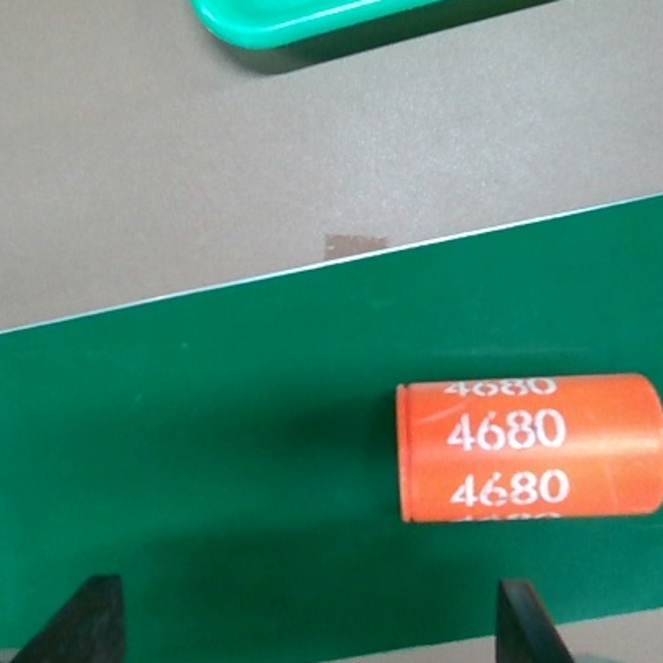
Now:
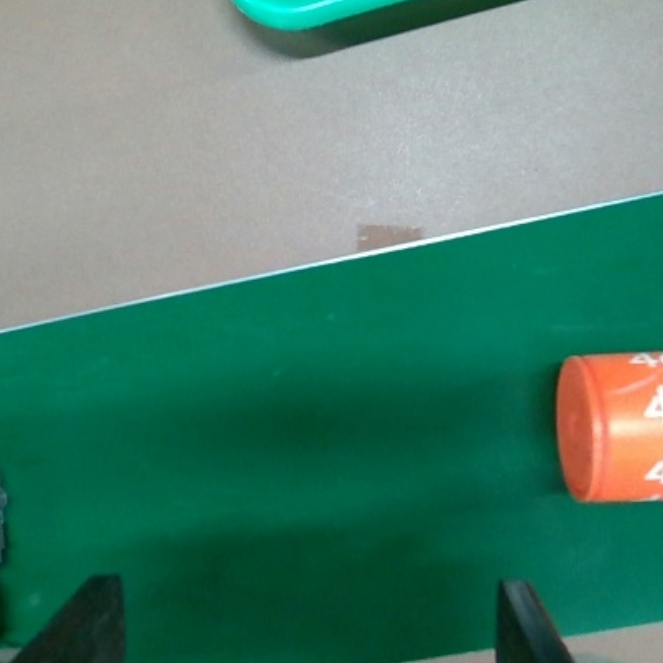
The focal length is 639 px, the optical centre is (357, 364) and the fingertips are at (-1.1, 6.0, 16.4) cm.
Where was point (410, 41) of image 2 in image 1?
[375, 58]
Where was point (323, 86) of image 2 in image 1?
[291, 101]
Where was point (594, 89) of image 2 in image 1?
[551, 105]
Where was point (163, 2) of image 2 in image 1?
[138, 21]
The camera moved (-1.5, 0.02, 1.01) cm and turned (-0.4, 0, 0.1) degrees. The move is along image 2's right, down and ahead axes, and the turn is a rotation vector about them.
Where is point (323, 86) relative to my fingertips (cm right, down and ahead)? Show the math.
Same point in image 1: (291, 101)
Lens distortion: small
Without the rotation = (291, 101) rotated by (0.4, 0, -0.1) degrees = (290, 96)
Disparity in x = 290 - 323 = -33 px
Pixels from centre = 290 - 357 = -67 px
Depth = (focal length × move right - pixels from centre × move ahead) / disparity = (639 × (-1.5) - (-67) × 1.01) / (-33) = (-958.5 - (-67.67)) / (-33) = -890.83 / (-33) = 27.0 cm
Right of the camera = (x - centre x) × depth / focal length = (323 - 357) × 27.0 / 639 = -1.4 cm
Down from the camera = (y - centre y) × depth / focal length = (86 - 364) × 27.0 / 639 = -11.7 cm
From the fingertips = (right, down, depth) - fingertips = (-1.4, -11.7, 27.0) - (-1.1, 6.0, 16.4) = (-0.3, -17.7, 10.6) cm
Between the fingers? no
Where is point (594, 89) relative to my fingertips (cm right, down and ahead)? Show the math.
Same point in image 1: (551, 105)
Lens distortion: small
Without the rotation = (551, 105) rotated by (0.4, 0, -0.1) degrees = (551, 99)
Disparity in x = 551 - 594 = -43 px
Pixels from centre = 551 - 357 = 194 px
Depth = (focal length × move right - pixels from centre × move ahead) / disparity = (639 × (-1.5) - 194 × 1.01) / (-43) = (-958.5 - 195.94) / (-43) = -1154.44 / (-43) = 26.8 cm
Right of the camera = (x - centre x) × depth / focal length = (594 - 357) × 26.8 / 639 = 9.9 cm
Down from the camera = (y - centre y) × depth / focal length = (89 - 364) × 26.8 / 639 = -11.5 cm
From the fingertips = (right, down, depth) - fingertips = (9.9, -11.5, 26.8) - (-1.1, 6.0, 16.4) = (11.0, -17.5, 10.4) cm
Between the fingers? no
